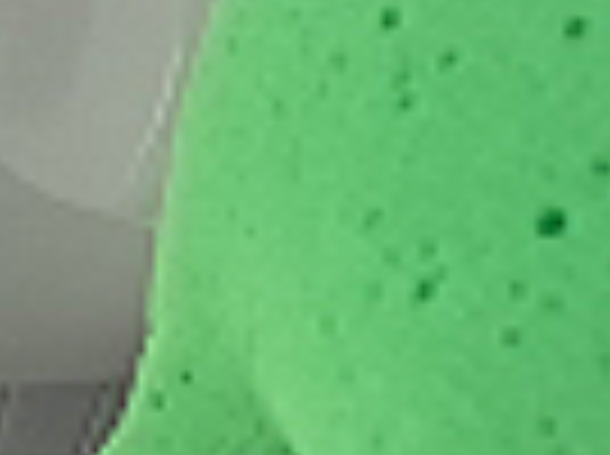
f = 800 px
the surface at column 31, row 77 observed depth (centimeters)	31.5
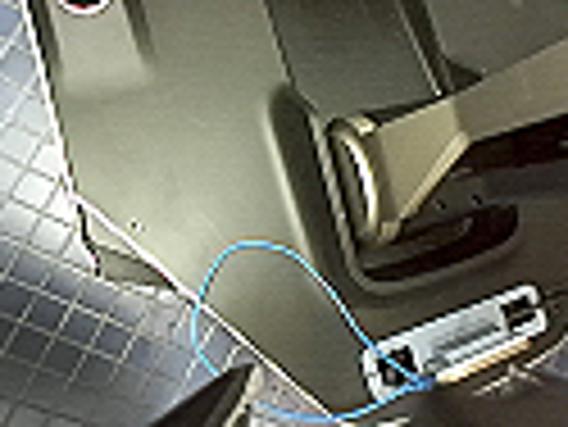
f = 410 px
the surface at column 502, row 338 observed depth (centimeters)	38.8
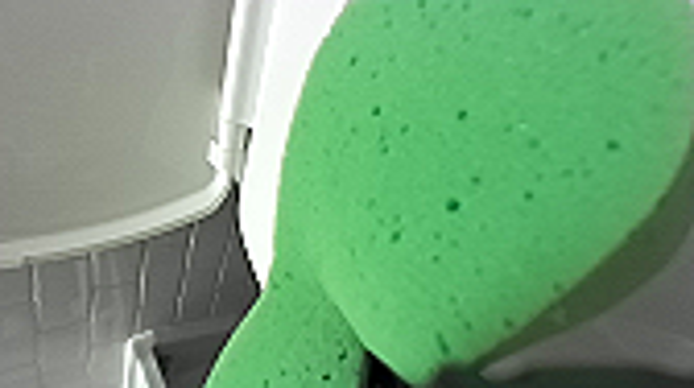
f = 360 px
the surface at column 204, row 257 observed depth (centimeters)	75.5
